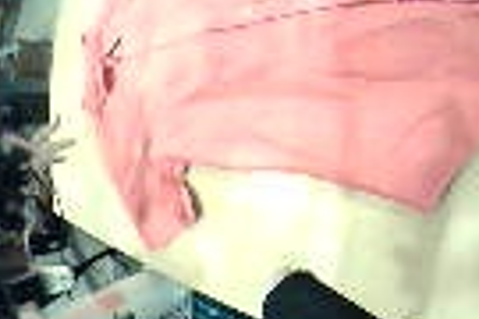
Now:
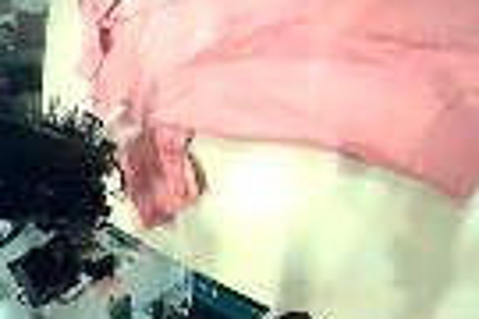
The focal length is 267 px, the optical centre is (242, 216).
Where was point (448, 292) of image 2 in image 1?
[426, 299]
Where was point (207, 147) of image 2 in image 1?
[202, 176]
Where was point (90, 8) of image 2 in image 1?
[93, 47]
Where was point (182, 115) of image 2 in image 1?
[179, 148]
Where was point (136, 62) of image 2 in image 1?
[137, 99]
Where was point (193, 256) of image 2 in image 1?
[191, 277]
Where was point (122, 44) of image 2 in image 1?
[123, 82]
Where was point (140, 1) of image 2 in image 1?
[139, 44]
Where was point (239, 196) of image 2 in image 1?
[232, 220]
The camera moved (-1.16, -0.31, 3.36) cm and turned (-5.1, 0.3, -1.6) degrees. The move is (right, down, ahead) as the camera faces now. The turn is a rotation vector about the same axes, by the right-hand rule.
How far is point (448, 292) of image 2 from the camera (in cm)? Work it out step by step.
In image 1: (426, 299)
Lens distortion: too large to triangulate
Estimated depth ~ 21.7 cm
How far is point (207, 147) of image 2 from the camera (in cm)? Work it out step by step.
In image 1: (202, 176)
Lens distortion: small
With the camera's turn undone = (202, 176) rotated by (5.1, -0.3, 1.6) degrees = (201, 150)
Parallax in x = 201 - 207 = -6 px, too small to triangulate
Estimated depth ~ 32.3 cm
